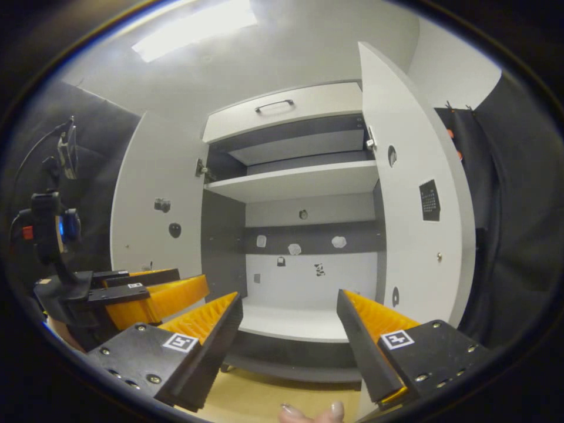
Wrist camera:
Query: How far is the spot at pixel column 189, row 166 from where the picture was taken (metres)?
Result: That's 0.451m.
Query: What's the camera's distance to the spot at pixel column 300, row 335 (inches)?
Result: The spot at pixel column 300, row 335 sits about 13.9in away.
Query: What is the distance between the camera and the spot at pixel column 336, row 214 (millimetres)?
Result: 637mm.
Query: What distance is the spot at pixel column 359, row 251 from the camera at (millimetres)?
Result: Around 588mm.
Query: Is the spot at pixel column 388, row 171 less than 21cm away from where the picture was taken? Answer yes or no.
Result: no
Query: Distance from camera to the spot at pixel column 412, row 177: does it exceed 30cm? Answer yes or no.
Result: no
